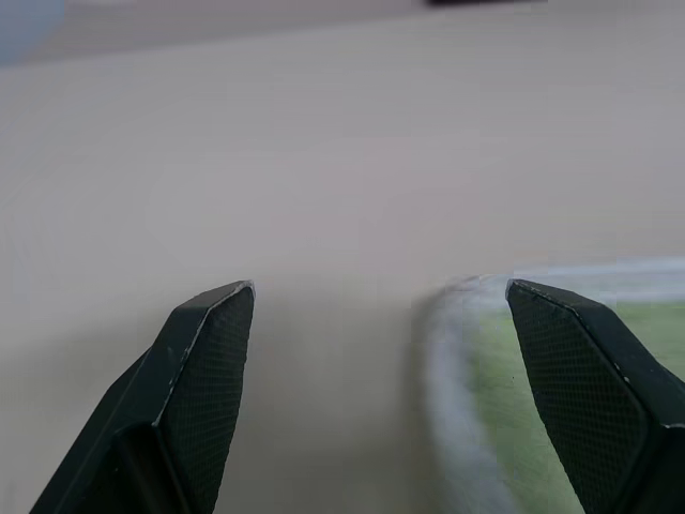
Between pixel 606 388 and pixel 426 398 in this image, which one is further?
pixel 426 398

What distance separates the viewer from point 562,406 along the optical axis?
0.078 m

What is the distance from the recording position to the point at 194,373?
6.6 cm

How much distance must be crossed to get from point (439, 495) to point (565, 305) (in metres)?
0.057

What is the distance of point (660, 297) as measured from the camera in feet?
0.464

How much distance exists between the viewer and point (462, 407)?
0.392 ft

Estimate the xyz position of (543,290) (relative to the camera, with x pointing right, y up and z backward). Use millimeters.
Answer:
(43, -7, -90)

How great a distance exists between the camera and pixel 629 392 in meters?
0.061

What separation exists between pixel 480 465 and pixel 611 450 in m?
0.049

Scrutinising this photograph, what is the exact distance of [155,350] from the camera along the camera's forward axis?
0.217 ft

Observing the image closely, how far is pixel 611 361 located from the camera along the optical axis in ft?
0.212

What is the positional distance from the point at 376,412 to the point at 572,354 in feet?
0.195

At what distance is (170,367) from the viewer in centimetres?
6.3

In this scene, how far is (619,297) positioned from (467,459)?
0.081 metres

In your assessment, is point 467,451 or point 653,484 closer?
point 653,484

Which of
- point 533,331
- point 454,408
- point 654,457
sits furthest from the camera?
point 454,408

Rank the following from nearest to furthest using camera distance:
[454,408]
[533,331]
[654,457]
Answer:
[654,457]
[533,331]
[454,408]

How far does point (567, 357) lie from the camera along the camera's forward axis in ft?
0.248

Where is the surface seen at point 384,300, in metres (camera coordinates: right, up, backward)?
(0.015, -0.015, -0.149)

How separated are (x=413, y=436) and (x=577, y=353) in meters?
0.056

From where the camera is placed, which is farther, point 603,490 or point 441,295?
point 441,295

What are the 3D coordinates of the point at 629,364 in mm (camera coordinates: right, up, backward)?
(44, -16, -64)
